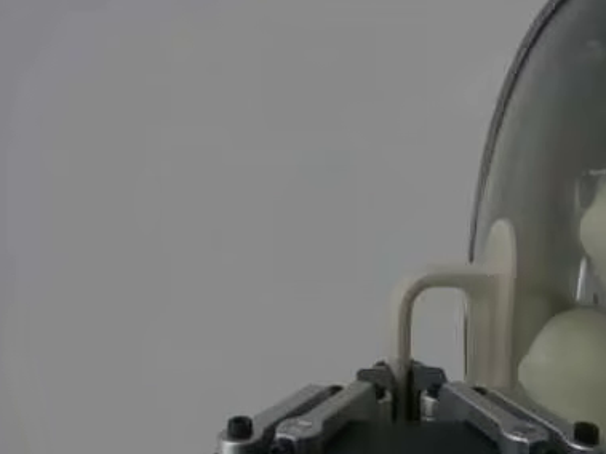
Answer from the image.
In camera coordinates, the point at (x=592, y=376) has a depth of 9.7 inches.
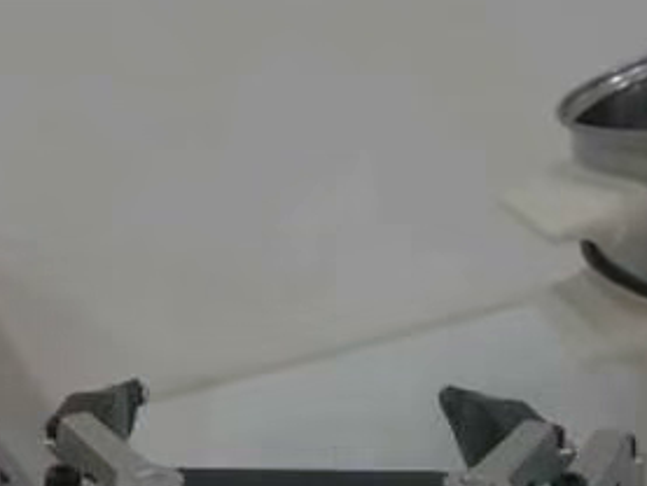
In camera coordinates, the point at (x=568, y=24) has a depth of 25.9 inches.
